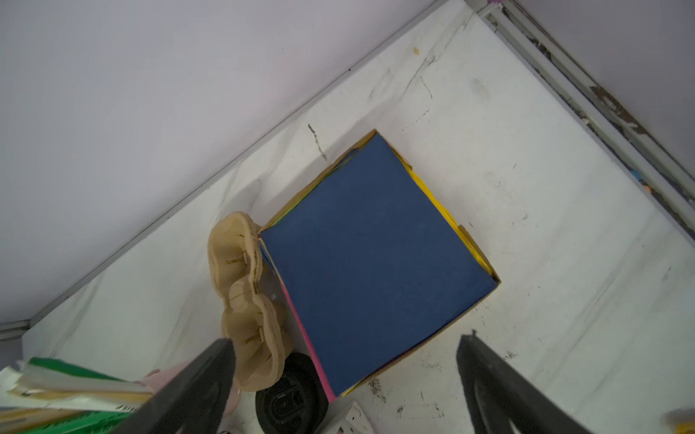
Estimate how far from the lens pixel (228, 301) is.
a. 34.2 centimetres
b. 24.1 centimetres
a
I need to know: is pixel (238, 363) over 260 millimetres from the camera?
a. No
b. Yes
b
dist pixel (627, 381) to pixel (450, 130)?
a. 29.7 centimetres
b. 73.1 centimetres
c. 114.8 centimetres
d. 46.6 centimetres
a
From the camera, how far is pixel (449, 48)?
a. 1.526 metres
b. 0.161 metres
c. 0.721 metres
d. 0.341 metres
d
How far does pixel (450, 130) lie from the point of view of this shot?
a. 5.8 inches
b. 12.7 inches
b
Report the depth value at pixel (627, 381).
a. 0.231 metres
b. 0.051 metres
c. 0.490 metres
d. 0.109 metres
a
